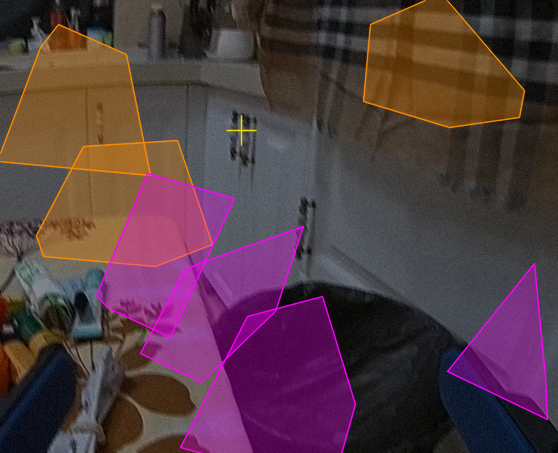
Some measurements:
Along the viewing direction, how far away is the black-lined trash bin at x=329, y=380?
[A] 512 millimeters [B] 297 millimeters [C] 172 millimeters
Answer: [A]
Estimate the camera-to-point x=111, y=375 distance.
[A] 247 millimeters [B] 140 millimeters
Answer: [A]
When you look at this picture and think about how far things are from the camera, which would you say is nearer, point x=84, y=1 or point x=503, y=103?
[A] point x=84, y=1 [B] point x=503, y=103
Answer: [B]
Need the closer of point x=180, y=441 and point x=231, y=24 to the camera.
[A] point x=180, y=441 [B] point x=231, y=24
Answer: [A]
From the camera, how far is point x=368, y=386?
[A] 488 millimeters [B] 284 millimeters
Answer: [A]
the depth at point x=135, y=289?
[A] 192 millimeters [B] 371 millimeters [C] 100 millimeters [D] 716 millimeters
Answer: [B]
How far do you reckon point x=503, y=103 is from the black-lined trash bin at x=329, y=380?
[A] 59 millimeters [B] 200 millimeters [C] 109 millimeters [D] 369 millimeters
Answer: [D]
